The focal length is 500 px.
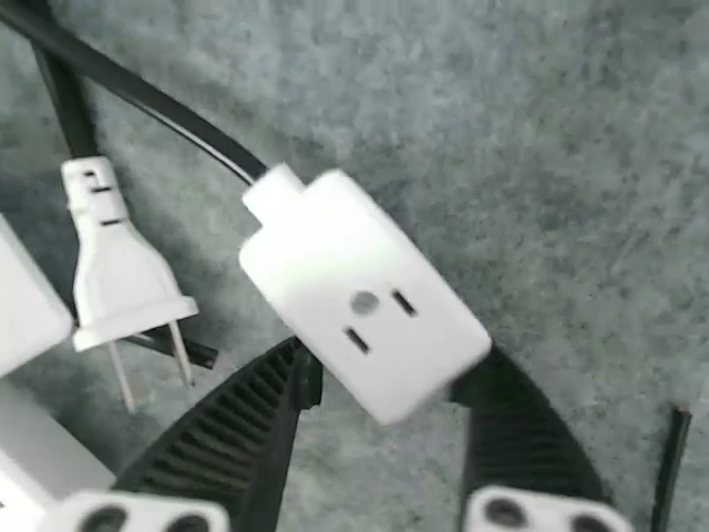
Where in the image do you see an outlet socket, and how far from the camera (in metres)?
(360, 293), 0.097 metres

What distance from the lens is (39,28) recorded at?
3.76 inches

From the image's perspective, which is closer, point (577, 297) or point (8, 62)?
point (8, 62)

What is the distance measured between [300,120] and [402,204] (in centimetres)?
3.0

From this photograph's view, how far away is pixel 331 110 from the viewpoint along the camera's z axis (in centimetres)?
11.2

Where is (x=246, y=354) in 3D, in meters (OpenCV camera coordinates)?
(-0.030, 0.022, 0.125)

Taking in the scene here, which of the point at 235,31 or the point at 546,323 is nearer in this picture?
the point at 235,31

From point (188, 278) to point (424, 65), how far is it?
0.240ft

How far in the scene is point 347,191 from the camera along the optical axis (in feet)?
0.305

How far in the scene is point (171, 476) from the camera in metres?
0.082

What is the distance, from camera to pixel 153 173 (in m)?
0.113

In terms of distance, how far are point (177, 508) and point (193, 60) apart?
0.087 m

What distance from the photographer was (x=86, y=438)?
12.7 centimetres

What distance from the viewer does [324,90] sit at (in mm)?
111

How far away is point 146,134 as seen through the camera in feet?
0.363

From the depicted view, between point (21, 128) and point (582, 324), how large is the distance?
0.140 meters

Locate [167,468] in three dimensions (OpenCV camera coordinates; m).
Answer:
(-0.033, 0.034, 0.084)

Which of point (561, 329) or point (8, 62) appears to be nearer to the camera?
point (8, 62)
